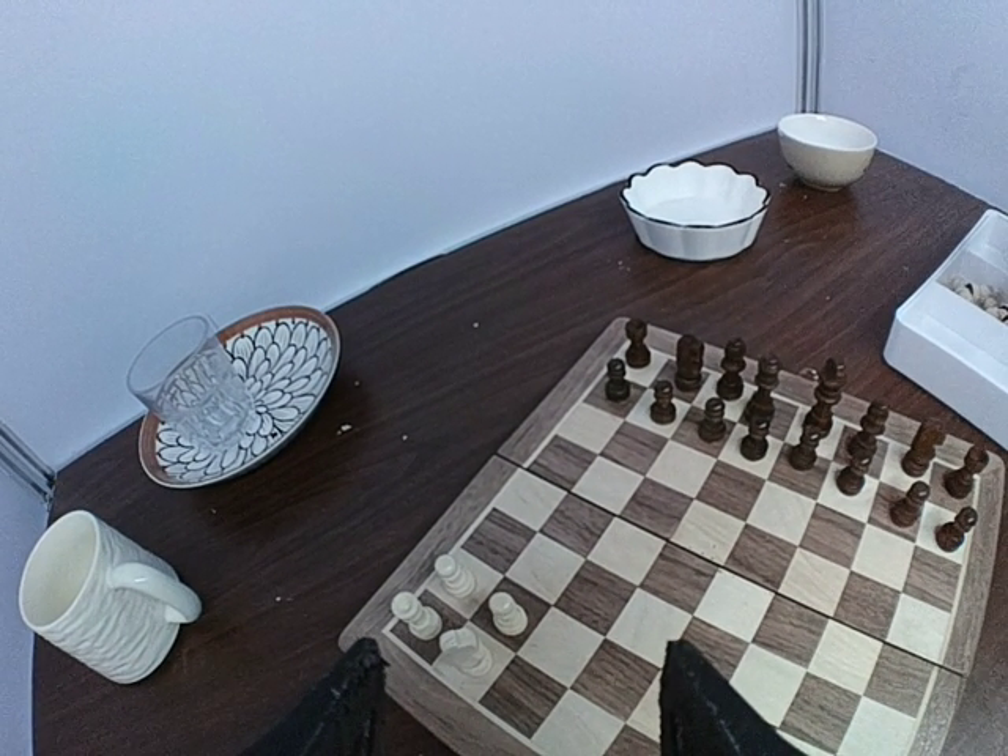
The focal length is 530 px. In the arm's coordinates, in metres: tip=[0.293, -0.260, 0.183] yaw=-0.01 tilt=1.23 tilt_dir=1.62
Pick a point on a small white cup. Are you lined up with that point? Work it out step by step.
Small white cup: at (100, 597)
Going straight down, the gripper lands at: (584, 752)
Gap right in the picture ≈ -0.277 m
Gap up in the picture ≈ 0.051 m
Picture right, in the arm's axes = (cos(yaw), sin(yaw)) = (cos(-0.01), sin(-0.01)) = (1.000, -0.010)
Picture up, in the arm's axes = (-sin(yaw), cos(yaw)) = (0.010, 1.000)
Move = gap right × picture right + gap up × picture up = -0.277 × (1.000, -0.010) + 0.051 × (0.010, 1.000) = (-0.276, 0.054) m
Goal = tip + move = (0.293, -0.260) + (-0.276, 0.054) = (0.017, -0.206) m
Length of the move = √((-0.276)² + 0.054²) = 0.281 m
Lined up (within 0.02 m)? 0.281 ≥ 0.02, so no
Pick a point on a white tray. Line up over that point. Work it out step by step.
White tray: at (950, 329)
Going straight down, the gripper lands at: (584, 752)
Gap right in the picture ≈ 0.322 m
Gap up in the picture ≈ 0.243 m
Picture right, in the arm's axes = (cos(yaw), sin(yaw)) = (cos(-0.01), sin(-0.01)) = (1.000, -0.010)
Picture up, in the arm's axes = (-sin(yaw), cos(yaw)) = (0.010, 1.000)
Move = gap right × picture right + gap up × picture up = 0.322 × (1.000, -0.010) + 0.243 × (0.010, 1.000) = (0.324, 0.240) m
Goal = tip + move = (0.293, -0.260) + (0.324, 0.240) = (0.617, -0.020) m
Length of the move = √(0.324² + 0.240²) = 0.403 m
Lined up before moving (within 0.02 m)? 0.403 ≥ 0.02, so no
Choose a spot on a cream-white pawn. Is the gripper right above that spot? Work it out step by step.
Cream-white pawn: at (509, 615)
Going straight down, the gripper lands at: (584, 752)
Gap right in the picture ≈ -0.030 m
Gap up in the picture ≈ 0.063 m
Picture right, in the arm's axes = (cos(yaw), sin(yaw)) = (cos(-0.01), sin(-0.01)) = (1.000, -0.010)
Picture up, in the arm's axes = (-sin(yaw), cos(yaw)) = (0.010, 1.000)
Move = gap right × picture right + gap up × picture up = -0.030 × (1.000, -0.010) + 0.063 × (0.010, 1.000) = (-0.029, 0.063) m
Goal = tip + move = (0.293, -0.260) + (-0.029, 0.063) = (0.264, -0.197) m
Length of the move = √((-0.029)² + 0.063²) = 0.069 m
Lined up (within 0.02 m)? 0.069 ≥ 0.02, so no
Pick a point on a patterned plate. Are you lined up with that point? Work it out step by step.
Patterned plate: at (285, 347)
Going straight down, the gripper lands at: (584, 752)
Gap right in the picture ≈ -0.252 m
Gap up in the picture ≈ 0.330 m
Picture right, in the arm's axes = (cos(yaw), sin(yaw)) = (cos(-0.01), sin(-0.01)) = (1.000, -0.010)
Picture up, in the arm's axes = (-sin(yaw), cos(yaw)) = (0.010, 1.000)
Move = gap right × picture right + gap up × picture up = -0.252 × (1.000, -0.010) + 0.330 × (0.010, 1.000) = (-0.249, 0.333) m
Goal = tip + move = (0.293, -0.260) + (-0.249, 0.333) = (0.044, 0.073) m
Length of the move = √((-0.249)² + 0.333²) = 0.416 m
Lined up (within 0.02 m)? 0.416 ≥ 0.02, so no
